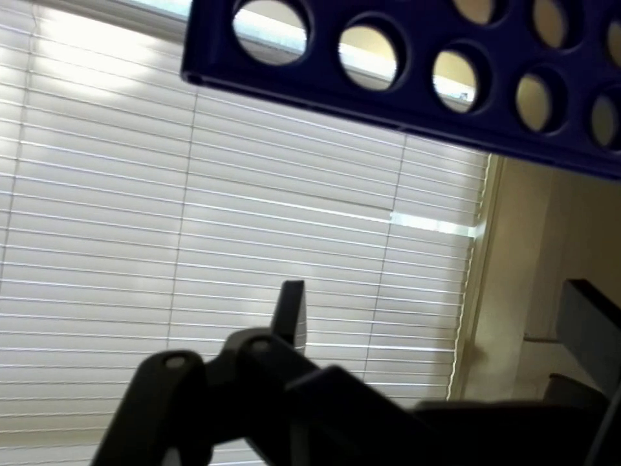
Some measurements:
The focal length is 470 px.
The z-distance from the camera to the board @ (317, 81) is 164 millimetres.
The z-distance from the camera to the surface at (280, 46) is 695 millimetres.
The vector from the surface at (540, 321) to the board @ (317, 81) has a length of 864 millimetres.
